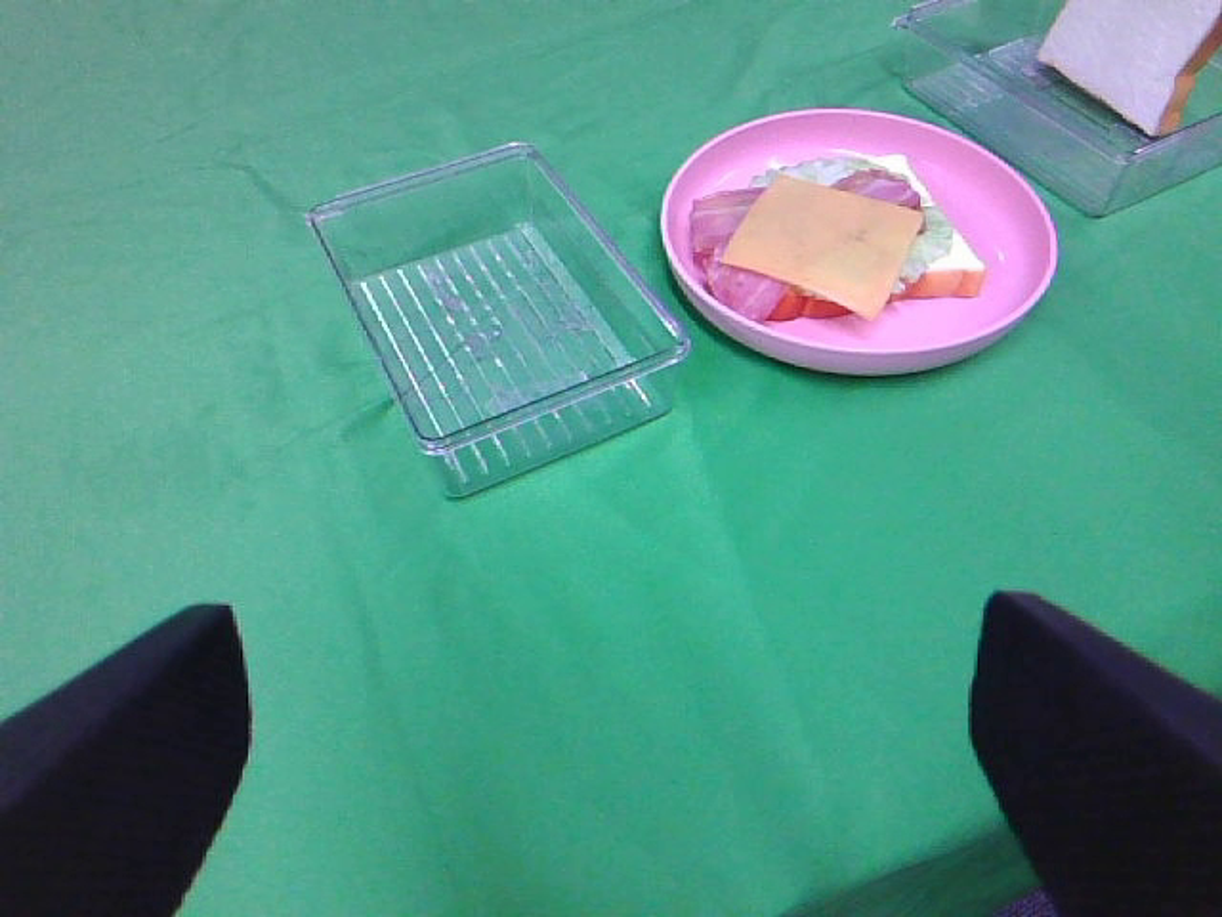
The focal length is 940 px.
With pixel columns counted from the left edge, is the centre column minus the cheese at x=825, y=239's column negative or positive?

negative

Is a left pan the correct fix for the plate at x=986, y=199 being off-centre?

no

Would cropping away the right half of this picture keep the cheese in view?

no

